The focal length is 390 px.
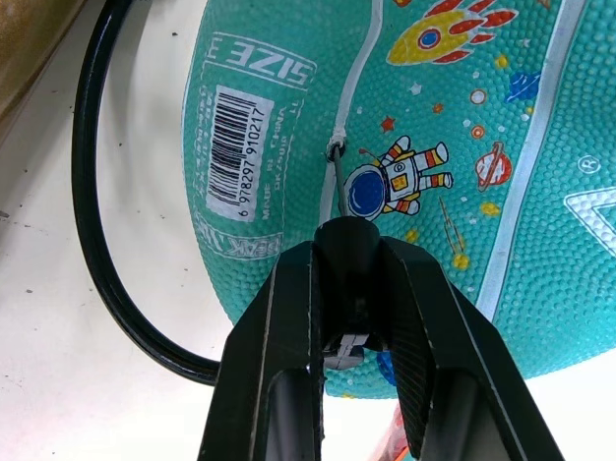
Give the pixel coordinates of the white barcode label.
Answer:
[235,142]

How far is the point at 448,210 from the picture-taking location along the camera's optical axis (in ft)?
0.38

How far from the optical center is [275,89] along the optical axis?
0.328 feet

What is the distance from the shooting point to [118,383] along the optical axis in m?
0.22

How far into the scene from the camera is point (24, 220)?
15.5 centimetres

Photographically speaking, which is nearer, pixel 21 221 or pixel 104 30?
pixel 104 30

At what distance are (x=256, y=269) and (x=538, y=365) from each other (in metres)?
0.09

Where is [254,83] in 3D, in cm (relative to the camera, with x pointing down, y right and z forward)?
(-3.8, -1.4, 9.7)

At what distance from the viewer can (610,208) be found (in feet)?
0.37

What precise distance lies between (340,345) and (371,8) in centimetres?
9.3

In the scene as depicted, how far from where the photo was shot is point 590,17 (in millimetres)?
99

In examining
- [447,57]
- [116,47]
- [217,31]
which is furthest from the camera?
[116,47]

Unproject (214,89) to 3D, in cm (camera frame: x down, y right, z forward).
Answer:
(-3.6, -2.4, 9.6)

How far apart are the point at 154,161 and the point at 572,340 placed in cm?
17.3

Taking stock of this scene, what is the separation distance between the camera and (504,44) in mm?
110

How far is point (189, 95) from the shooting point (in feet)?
0.33

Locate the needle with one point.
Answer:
(338,179)

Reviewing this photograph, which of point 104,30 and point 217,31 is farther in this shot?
point 104,30

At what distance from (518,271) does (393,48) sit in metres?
0.08
